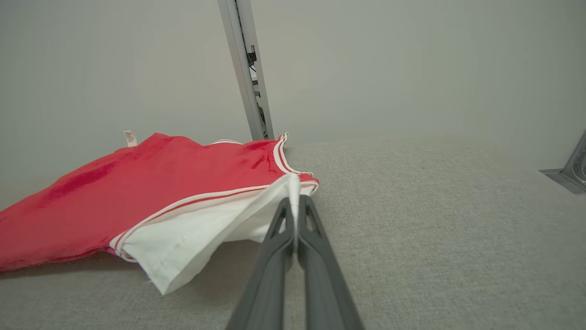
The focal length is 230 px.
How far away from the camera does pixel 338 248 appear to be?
0.191 metres

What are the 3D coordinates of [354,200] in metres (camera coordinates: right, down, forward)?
(0.065, 0.019, 0.238)

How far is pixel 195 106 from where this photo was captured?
61.9 centimetres

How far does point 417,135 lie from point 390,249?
0.892 ft

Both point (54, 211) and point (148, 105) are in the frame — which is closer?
point (54, 211)

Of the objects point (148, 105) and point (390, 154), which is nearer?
point (390, 154)

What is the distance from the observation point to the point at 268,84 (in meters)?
0.599

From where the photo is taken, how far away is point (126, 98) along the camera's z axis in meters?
0.603

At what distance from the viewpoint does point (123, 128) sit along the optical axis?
2.124ft

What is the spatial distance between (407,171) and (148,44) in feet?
2.112

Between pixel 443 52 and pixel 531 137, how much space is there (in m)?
0.410

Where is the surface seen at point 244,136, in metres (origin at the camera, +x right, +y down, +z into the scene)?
(-0.145, -0.140, 0.671)

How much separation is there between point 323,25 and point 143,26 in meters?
0.425

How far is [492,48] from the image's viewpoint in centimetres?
52.5

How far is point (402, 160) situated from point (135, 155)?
1.265 ft

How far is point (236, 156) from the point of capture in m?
0.307

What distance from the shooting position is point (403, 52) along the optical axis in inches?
21.32

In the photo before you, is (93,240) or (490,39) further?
(490,39)

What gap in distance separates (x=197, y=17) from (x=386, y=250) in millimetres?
621

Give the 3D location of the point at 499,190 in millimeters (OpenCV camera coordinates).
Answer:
(224, 8, 237)

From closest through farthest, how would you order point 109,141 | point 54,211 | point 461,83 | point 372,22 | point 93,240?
point 93,240 < point 54,211 < point 372,22 < point 461,83 < point 109,141

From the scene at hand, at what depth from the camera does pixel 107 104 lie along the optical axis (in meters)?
0.611

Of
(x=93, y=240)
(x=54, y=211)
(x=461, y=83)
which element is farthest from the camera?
(x=461, y=83)
